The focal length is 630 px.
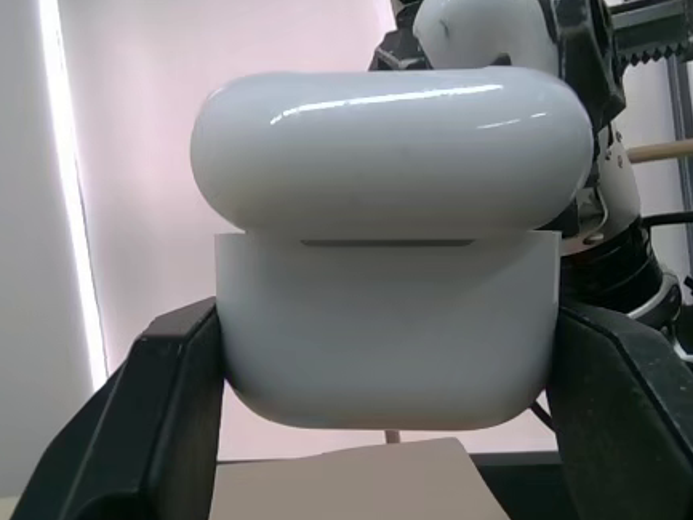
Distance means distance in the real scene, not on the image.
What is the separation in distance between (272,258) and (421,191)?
2.3 centimetres

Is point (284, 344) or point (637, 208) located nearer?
point (284, 344)

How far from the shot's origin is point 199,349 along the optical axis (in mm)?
82

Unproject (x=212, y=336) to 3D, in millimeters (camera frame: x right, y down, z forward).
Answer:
(-19, 11, 89)

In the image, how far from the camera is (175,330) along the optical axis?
0.08 m

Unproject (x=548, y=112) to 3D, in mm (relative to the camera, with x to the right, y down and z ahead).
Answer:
(23, -17, 74)

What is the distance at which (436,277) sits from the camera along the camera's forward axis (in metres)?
0.09

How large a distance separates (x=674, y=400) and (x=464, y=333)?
0.093ft

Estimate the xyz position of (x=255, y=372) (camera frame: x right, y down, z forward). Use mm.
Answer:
(-13, 16, 91)

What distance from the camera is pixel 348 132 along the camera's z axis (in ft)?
0.24

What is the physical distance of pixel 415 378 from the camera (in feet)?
0.29

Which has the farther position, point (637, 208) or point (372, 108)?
point (637, 208)

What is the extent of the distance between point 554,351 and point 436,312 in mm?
20

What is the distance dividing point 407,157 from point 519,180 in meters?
0.01

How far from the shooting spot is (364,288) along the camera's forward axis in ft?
0.29

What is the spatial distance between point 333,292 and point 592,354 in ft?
0.11

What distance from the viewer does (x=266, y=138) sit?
0.07 meters

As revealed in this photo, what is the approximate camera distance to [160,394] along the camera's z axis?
0.07 meters

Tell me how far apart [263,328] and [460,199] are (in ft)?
0.11

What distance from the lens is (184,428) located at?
7.1cm
